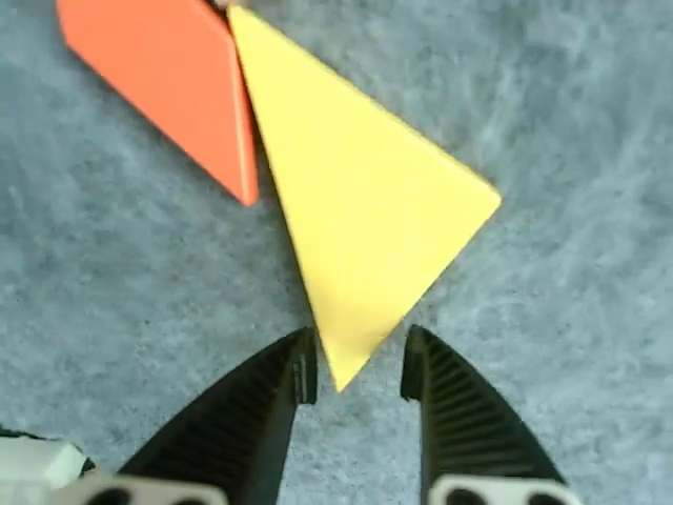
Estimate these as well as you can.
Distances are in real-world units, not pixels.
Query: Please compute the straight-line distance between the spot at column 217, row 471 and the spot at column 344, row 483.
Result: My estimate is 0.098 meters.
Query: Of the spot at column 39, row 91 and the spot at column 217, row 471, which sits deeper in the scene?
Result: That's the spot at column 39, row 91.
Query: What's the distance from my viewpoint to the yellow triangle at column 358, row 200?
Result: 0.109 meters from the camera.
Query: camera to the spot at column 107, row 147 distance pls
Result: Estimated at 0.117 meters.
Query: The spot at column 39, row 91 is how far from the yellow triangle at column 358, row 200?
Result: About 0.079 meters.
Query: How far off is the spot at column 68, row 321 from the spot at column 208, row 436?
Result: About 0.082 meters apart.
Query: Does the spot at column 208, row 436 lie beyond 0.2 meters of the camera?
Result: nope
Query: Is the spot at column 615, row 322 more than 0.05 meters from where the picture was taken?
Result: yep
